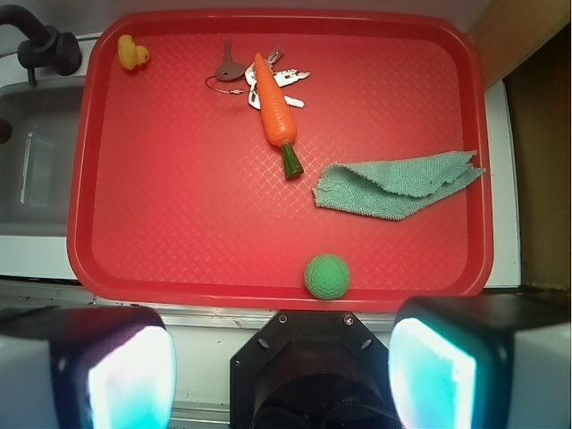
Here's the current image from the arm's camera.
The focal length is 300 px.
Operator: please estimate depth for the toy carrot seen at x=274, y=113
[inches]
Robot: Roughly 11.0 in from the viewpoint.
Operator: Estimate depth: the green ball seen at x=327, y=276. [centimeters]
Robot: It's 25.5 cm away.
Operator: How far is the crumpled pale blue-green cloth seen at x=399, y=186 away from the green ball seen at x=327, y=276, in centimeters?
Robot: I get 11.2 cm.
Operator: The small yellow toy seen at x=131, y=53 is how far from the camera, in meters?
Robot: Approximately 0.294 m.
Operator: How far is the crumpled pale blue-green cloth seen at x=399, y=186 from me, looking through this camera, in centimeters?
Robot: Roughly 27.9 cm.
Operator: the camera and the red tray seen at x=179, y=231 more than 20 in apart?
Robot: no
